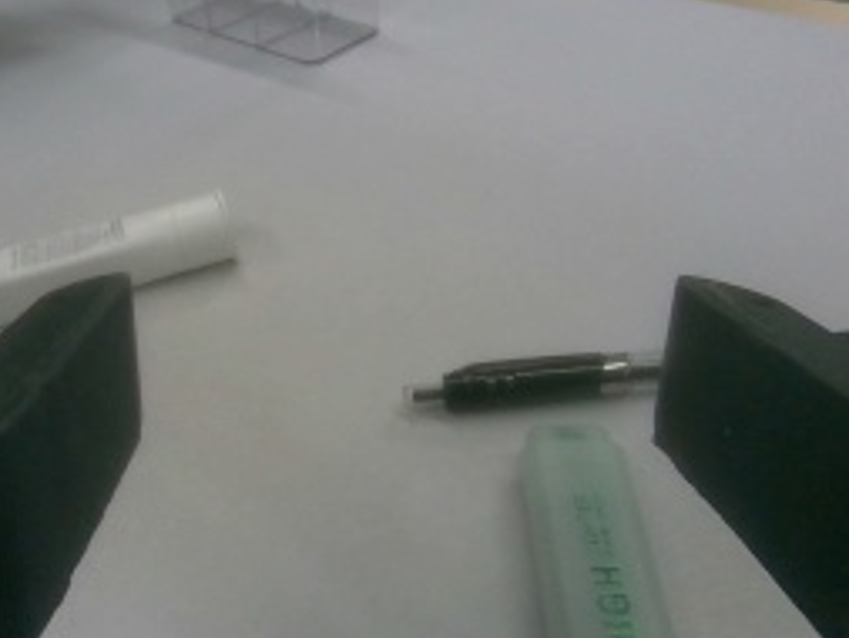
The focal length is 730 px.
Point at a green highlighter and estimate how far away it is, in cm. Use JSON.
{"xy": [602, 569], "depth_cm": 15.4}
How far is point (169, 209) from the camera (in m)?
0.254
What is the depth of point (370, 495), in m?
0.189
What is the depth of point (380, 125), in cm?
33.8
